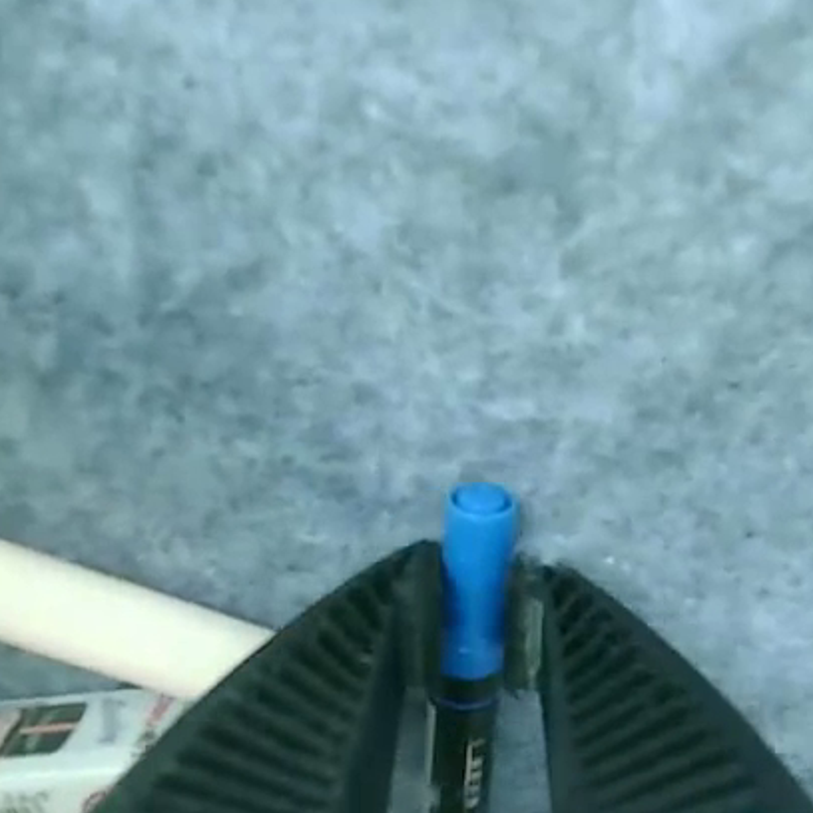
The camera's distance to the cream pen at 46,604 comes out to 12 centimetres.
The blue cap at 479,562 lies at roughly 11 centimetres from the camera.
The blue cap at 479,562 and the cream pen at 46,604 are 6 centimetres apart.
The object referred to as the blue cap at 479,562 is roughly 3 centimetres long.
